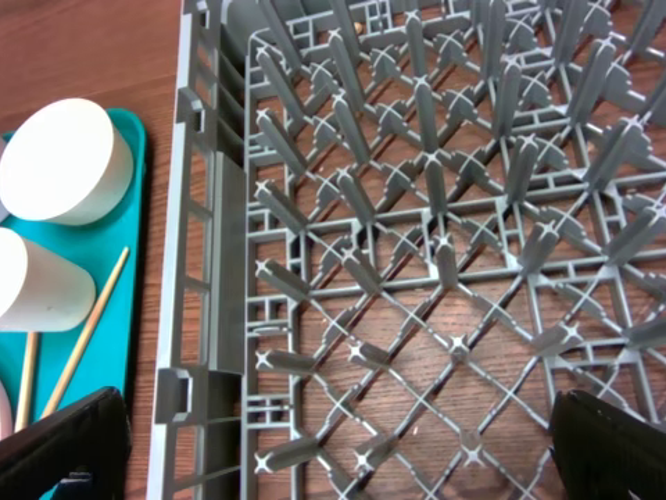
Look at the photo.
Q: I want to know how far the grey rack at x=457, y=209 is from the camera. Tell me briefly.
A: The camera sees the grey rack at x=457, y=209 at a depth of 32.6 cm.
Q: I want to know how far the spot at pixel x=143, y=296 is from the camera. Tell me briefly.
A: The camera sees the spot at pixel x=143, y=296 at a depth of 39.1 cm.
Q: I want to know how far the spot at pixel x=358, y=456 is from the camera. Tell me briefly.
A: The camera sees the spot at pixel x=358, y=456 at a depth of 21.6 cm.
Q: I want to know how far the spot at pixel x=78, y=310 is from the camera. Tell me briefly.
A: The camera sees the spot at pixel x=78, y=310 at a depth of 37.8 cm.
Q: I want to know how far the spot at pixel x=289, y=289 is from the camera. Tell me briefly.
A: The camera sees the spot at pixel x=289, y=289 at a depth of 29.8 cm.
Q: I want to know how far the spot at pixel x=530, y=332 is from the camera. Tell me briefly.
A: The camera sees the spot at pixel x=530, y=332 at a depth of 29.4 cm.
